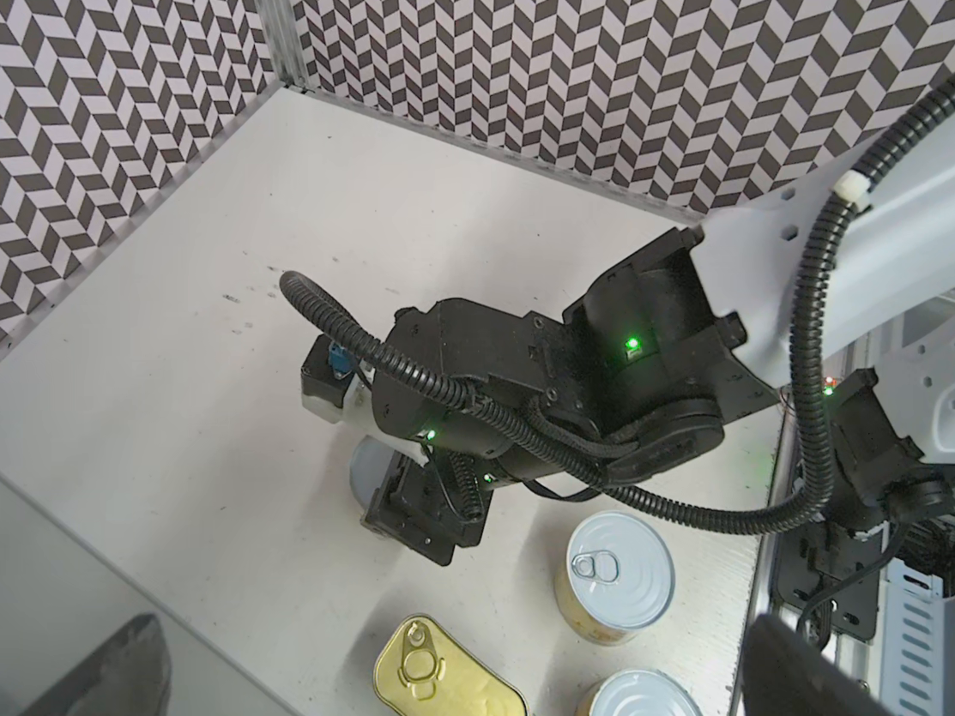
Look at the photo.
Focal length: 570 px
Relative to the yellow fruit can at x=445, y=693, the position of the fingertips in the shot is higher.
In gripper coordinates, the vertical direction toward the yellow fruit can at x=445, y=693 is down.
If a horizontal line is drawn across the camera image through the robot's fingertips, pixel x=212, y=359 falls above it.
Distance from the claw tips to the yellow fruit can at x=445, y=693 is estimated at 12.8 in.
